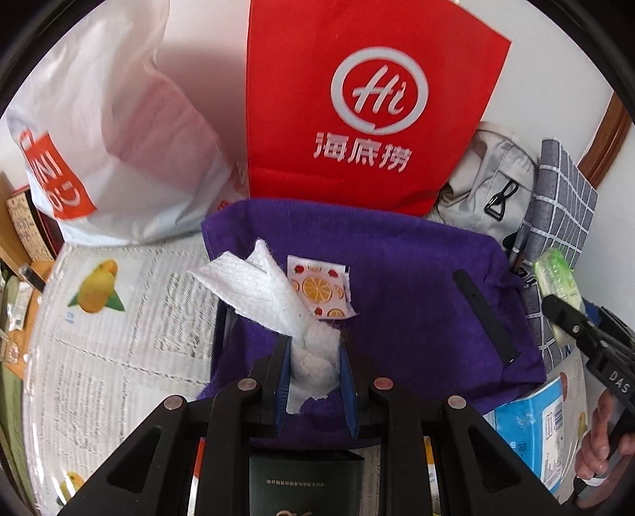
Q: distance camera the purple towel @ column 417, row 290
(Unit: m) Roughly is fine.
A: 0.24
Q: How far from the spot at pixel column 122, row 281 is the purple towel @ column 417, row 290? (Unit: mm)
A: 309
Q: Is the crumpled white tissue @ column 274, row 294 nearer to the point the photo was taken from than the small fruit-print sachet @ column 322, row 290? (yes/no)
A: Yes.
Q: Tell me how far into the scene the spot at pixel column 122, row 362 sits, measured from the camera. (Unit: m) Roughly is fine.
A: 0.16
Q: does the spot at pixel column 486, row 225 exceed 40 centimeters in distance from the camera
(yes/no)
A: No.
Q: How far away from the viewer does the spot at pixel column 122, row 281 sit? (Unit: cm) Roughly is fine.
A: 19
